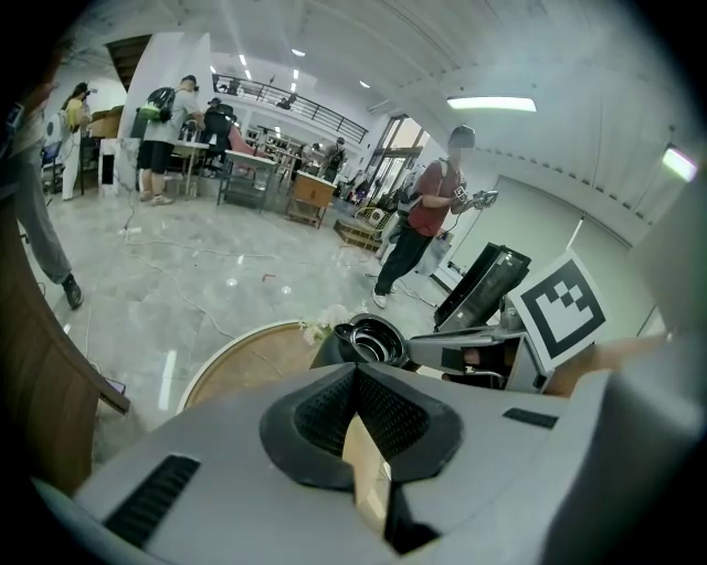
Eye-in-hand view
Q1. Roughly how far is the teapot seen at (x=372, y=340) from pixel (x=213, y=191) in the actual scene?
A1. 3.14 m

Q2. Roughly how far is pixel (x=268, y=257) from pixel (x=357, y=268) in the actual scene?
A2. 1.01 m

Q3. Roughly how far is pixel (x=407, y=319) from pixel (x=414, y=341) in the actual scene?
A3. 1.48 m

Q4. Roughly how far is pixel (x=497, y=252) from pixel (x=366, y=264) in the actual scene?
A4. 1.53 m

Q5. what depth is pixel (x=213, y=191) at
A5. 1.92 m

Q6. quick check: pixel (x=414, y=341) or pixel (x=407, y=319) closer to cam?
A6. pixel (x=414, y=341)

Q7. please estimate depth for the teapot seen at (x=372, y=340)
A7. 0.25 m

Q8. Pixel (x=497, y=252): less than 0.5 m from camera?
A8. no

